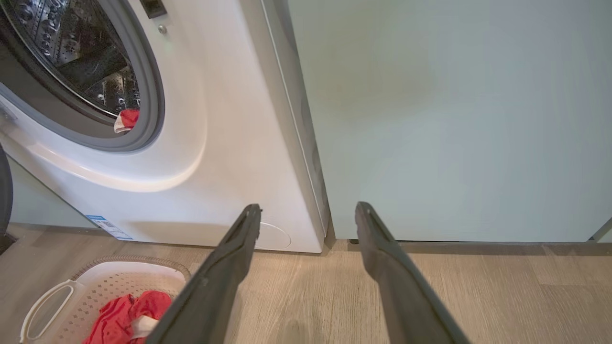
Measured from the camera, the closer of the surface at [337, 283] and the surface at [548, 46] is the surface at [548, 46].
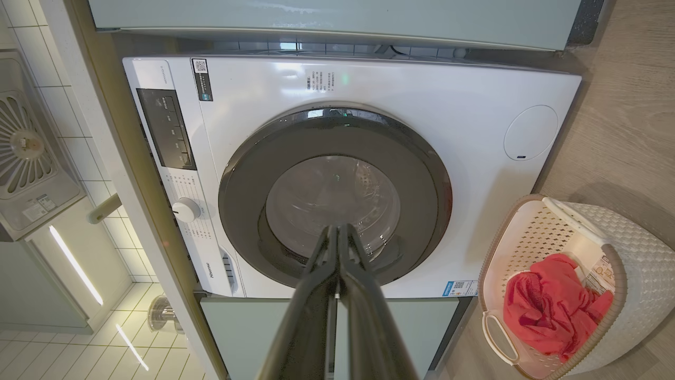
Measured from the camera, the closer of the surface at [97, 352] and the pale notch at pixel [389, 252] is the pale notch at pixel [389, 252].
